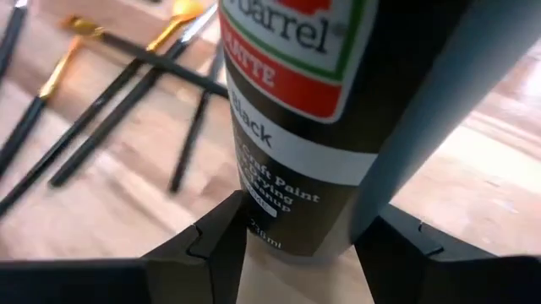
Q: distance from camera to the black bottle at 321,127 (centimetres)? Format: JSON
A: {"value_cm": 4.4}
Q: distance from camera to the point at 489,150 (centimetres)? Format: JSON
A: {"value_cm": 12.8}
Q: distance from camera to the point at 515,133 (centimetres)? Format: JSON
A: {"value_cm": 13.0}
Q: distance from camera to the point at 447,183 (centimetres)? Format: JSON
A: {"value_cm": 12.3}
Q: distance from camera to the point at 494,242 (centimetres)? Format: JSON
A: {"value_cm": 11.1}
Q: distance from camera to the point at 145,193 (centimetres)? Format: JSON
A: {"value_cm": 13.5}
